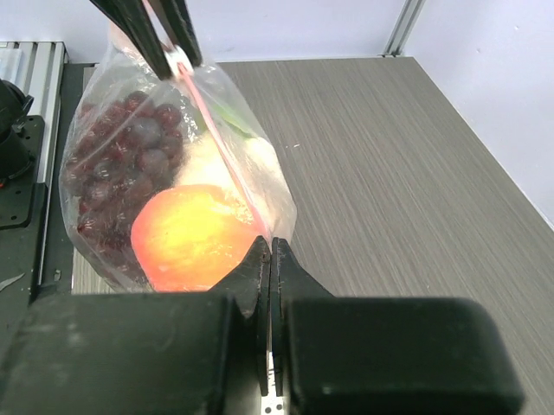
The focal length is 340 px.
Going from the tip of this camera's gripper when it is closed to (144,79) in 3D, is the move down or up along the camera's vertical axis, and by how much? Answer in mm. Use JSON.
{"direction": "up", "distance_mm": 104}

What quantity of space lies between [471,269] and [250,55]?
2.029 ft

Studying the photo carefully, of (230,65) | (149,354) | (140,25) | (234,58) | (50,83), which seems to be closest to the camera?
(149,354)

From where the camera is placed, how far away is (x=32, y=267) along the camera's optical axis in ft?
1.29

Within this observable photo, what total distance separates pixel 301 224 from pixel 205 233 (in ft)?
1.02

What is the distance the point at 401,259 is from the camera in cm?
47.2

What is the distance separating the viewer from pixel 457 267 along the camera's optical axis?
477 millimetres

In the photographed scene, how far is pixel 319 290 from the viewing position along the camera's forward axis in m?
0.09

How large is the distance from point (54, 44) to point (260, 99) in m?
0.41

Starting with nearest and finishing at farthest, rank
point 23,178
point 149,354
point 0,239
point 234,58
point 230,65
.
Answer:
1. point 149,354
2. point 0,239
3. point 23,178
4. point 230,65
5. point 234,58

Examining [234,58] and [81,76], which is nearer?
[81,76]

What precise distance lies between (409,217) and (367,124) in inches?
8.10

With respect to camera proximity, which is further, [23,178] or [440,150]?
[440,150]

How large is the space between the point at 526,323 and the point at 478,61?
473mm

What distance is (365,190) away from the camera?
53.5cm

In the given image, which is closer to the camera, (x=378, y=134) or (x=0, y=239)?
(x=0, y=239)

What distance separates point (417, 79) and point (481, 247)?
0.41 meters

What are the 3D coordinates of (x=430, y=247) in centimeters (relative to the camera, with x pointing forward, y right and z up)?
(49.0, 22.1, -5.9)

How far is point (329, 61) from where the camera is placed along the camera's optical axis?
2.394ft

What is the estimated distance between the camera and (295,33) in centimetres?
74.7

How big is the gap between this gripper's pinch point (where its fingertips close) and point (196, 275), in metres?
0.05

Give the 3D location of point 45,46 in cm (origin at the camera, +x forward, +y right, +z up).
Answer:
(62.6, -43.5, 30.1)

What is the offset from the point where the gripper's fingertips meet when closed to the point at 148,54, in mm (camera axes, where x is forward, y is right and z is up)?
(10, -59, 90)

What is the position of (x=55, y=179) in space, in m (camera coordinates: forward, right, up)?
(0.479, -0.317, 0.039)

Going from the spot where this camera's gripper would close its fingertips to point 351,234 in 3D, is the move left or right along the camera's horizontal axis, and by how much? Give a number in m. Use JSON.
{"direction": "right", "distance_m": 0.106}

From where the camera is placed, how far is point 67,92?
575 mm

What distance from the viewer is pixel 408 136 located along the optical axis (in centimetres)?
62.3
